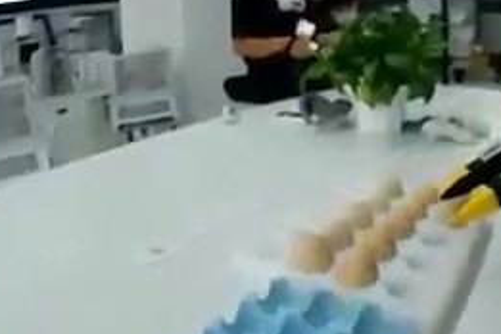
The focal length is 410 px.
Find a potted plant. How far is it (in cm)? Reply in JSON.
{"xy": [384, 62], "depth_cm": 89.2}
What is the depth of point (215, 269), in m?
0.460
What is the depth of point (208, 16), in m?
3.366
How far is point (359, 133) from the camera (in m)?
1.042
